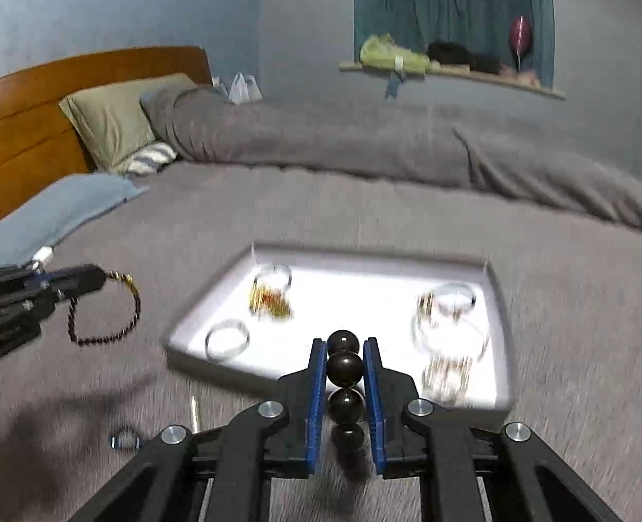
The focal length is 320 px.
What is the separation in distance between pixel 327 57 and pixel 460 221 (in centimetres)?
202.1

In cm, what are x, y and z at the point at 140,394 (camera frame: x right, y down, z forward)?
(-16.5, 11.8, 23.2)

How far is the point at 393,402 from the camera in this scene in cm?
8.1

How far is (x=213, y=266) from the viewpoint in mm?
411

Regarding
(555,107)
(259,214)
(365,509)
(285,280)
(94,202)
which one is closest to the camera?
(365,509)

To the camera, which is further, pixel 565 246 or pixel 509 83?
pixel 509 83

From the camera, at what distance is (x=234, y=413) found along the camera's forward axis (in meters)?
0.218

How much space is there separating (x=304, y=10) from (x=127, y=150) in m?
1.767

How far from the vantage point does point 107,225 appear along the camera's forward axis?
584 mm

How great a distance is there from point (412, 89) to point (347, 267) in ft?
6.580

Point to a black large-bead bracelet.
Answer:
(344, 394)

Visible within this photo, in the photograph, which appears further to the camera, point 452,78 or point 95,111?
point 452,78

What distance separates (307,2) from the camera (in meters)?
1.737

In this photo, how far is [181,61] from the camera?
131.3 centimetres

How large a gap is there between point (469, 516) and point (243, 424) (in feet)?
0.187

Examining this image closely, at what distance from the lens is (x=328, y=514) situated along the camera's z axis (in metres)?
0.144

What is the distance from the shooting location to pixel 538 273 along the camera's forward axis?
13.52 inches

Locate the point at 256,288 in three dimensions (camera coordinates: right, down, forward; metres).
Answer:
(-0.071, 0.029, 0.342)
